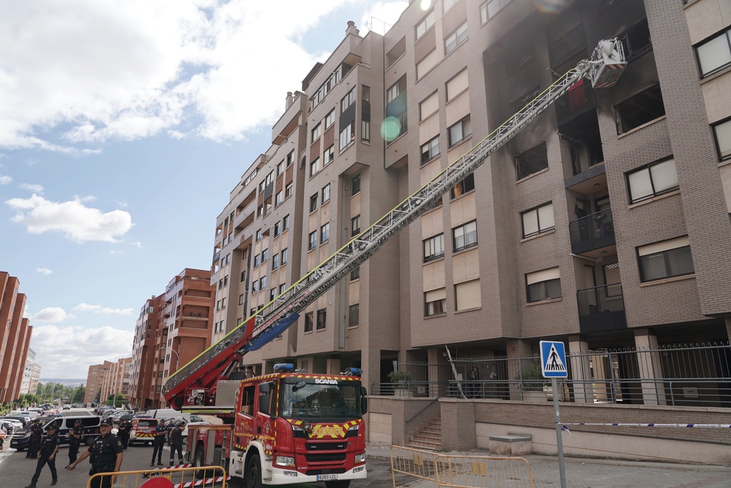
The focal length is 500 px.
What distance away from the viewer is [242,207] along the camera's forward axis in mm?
57281

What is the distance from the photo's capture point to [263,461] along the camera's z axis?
36.5 feet

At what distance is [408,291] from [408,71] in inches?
513

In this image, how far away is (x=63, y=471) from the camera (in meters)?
17.4

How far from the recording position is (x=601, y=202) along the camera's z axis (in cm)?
2066

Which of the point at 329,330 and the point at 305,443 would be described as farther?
the point at 329,330

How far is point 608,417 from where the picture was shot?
14.2 metres

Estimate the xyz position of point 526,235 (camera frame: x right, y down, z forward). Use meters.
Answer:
(7.02, -0.35, 21.75)

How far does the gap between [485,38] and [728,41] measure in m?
11.0

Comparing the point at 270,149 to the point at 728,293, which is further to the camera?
the point at 270,149

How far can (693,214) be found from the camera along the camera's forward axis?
587 inches

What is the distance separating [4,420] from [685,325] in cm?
3895

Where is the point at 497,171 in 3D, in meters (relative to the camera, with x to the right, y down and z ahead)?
(5.96, -3.27, 22.55)

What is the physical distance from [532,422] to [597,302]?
549cm

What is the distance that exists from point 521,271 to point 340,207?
13.9 meters

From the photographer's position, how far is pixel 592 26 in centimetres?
1952

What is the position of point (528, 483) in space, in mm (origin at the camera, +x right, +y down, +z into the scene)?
(3755, 5493, 11469)

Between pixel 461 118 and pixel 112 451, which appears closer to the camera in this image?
pixel 112 451

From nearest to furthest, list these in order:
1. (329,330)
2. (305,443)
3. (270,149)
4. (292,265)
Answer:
(305,443)
(329,330)
(292,265)
(270,149)

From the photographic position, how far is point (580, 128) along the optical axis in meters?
20.7

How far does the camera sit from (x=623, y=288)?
17.4 metres

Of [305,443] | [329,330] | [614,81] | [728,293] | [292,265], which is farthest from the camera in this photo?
[292,265]

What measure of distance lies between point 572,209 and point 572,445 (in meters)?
9.36
